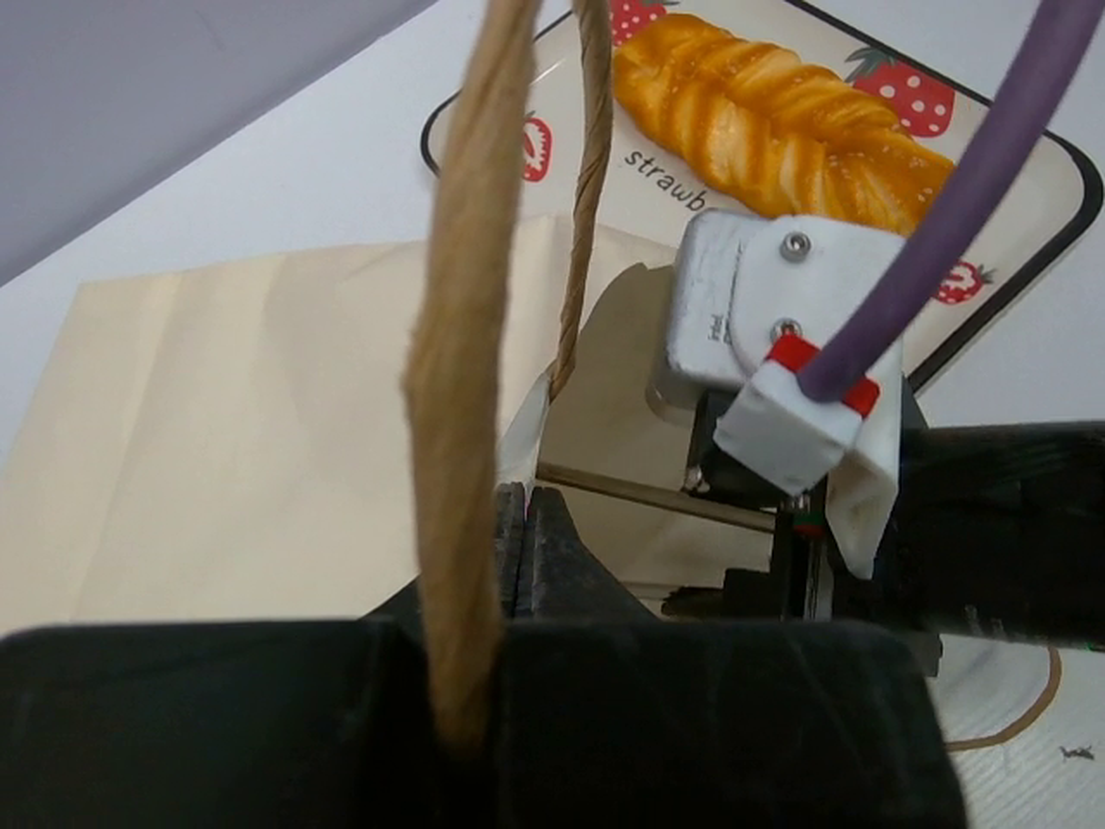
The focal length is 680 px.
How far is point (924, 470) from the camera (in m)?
0.166
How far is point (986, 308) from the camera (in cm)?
35.7
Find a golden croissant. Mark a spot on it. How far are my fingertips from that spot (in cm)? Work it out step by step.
Where the fingertips would meet: pixel (530, 497), depth ≈ 14.9 cm
Golden croissant: pixel (765, 125), depth ≈ 39.7 cm
Ahead = object depth - fingertip depth = 39.7 - 14.9 = 24.8 cm
Right of the fingertips ≈ 12.9 cm
Down from the fingertips ≈ -19.3 cm
Total distance = √(ahead² + right² + down²) = √(24.8² + 12.9² + (-19.3)²) = 34.0 cm
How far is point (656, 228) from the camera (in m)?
0.416
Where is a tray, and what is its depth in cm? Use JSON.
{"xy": [653, 194], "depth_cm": 42.7}
